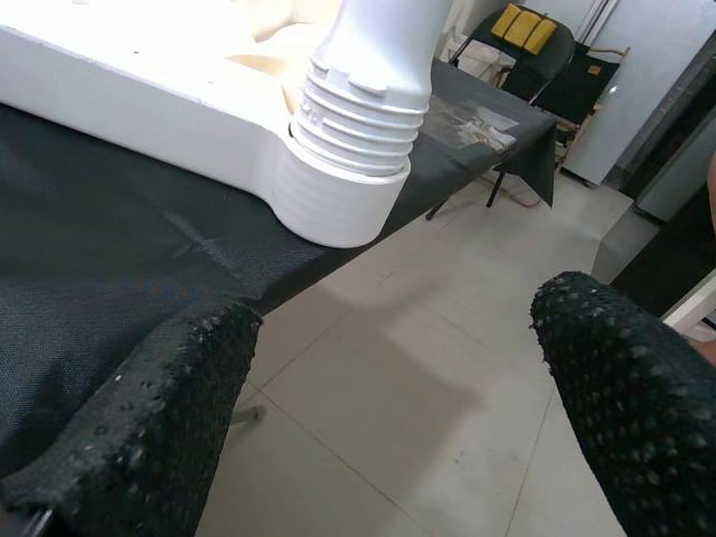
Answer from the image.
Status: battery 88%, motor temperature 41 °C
Tell me how far into the scene the point at (461, 439) sits, measured from the camera.
39.7in

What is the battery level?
The battery level is 88%.

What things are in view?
White plastic object, dark-covered tables, folding chairs, yellow item, tiled floor, black textured gripper fingers.

Judging from the image, how far is the point at (178, 320) from the point @ (341, 178)?
5.3in

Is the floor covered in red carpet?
No, the floor is made of pale tiles.

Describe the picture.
Two black textured gripper fingers are open beside a dark-covered table holding a white plastic object with a ridged part, with chairs and a tiled floor behind.

From where this photo was taken, how far away is the point @ (341, 178)?
7.9in

